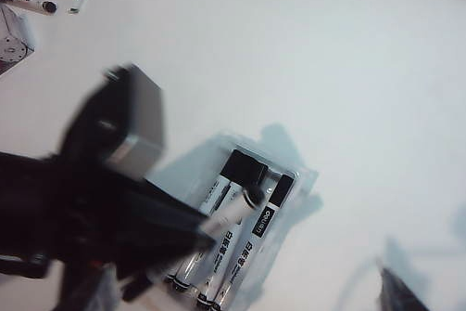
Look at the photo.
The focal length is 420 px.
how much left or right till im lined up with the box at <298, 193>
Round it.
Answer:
Roughly 0.02m right for the box at <298, 193>.
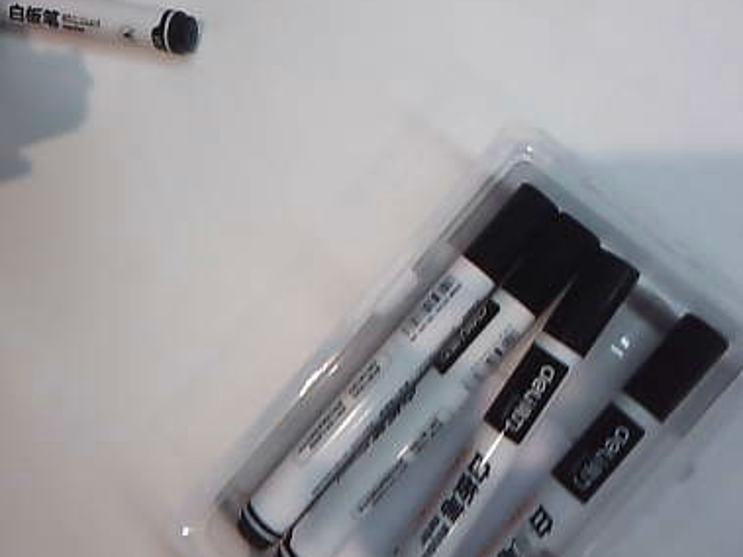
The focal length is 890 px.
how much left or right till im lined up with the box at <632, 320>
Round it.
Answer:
Roughly 0.10m right for the box at <632, 320>.
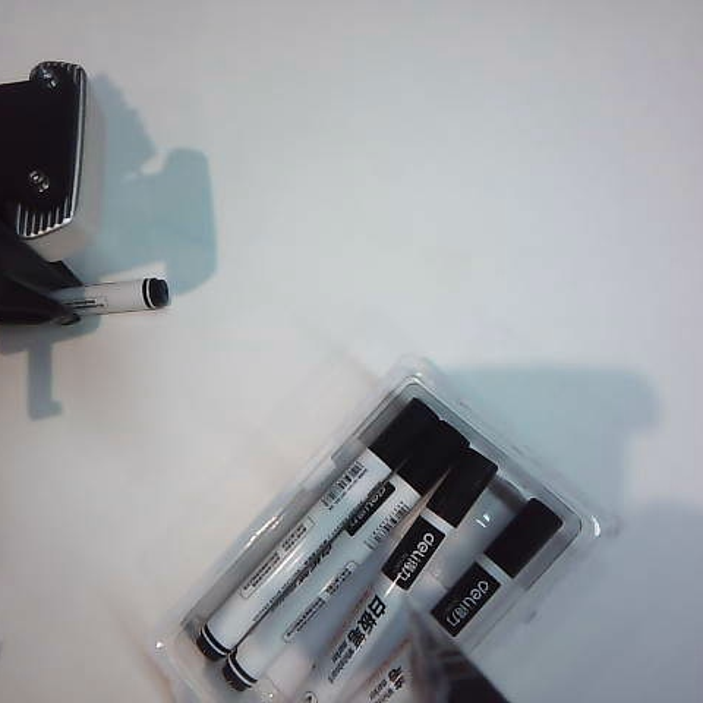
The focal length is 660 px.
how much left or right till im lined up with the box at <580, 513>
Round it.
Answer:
Roughly 0.14m right for the box at <580, 513>.
